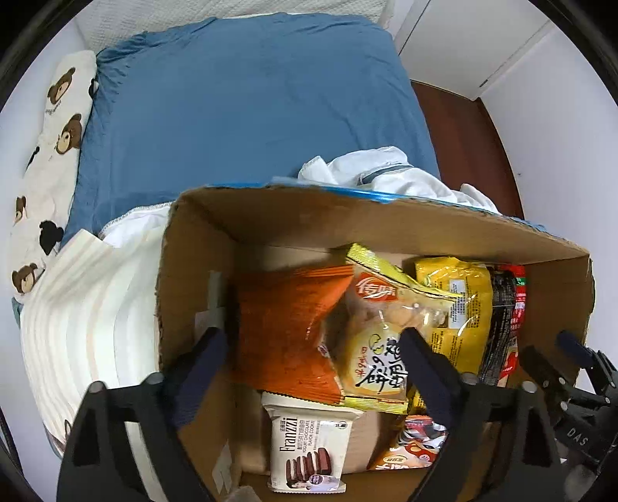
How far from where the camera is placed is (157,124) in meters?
0.51

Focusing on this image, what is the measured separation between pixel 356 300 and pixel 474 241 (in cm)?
8.8

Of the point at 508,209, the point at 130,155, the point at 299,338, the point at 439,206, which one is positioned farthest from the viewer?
the point at 508,209

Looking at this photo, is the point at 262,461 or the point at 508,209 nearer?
the point at 262,461

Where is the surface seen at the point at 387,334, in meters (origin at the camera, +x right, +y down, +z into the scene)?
(0.051, 0.049, 0.148)

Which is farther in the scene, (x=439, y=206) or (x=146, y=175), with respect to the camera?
(x=146, y=175)

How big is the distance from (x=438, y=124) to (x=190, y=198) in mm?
1648

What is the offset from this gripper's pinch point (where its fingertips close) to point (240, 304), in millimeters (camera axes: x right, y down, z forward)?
(-44, -7, 13)

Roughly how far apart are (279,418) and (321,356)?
66mm

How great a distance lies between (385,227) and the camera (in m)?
0.12

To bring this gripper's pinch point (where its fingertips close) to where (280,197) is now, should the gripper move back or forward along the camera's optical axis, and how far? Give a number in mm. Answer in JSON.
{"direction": "back", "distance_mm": 42}

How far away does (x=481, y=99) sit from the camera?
3.920 ft

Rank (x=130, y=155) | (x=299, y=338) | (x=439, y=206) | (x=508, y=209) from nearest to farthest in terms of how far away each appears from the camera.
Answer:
1. (x=439, y=206)
2. (x=299, y=338)
3. (x=130, y=155)
4. (x=508, y=209)

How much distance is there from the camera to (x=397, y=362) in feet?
0.47

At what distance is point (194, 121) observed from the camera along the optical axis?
1.738 feet

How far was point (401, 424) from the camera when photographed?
0.518 ft

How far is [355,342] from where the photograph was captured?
0.471 ft

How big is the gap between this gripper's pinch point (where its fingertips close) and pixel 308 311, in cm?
0.9

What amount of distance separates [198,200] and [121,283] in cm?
16.9

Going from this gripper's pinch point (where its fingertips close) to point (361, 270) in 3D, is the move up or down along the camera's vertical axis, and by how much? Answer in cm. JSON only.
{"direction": "up", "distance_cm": 2.8}

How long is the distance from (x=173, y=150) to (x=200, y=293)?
607 millimetres

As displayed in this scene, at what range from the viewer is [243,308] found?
0.466 feet

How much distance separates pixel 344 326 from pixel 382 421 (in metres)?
0.12

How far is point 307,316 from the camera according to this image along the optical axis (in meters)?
0.14

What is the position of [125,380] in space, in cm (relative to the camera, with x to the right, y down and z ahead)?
(-17.1, 11.0, 14.8)

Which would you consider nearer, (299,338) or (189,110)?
(299,338)

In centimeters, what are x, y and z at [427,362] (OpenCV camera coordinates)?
(4.7, 4.1, 8.1)
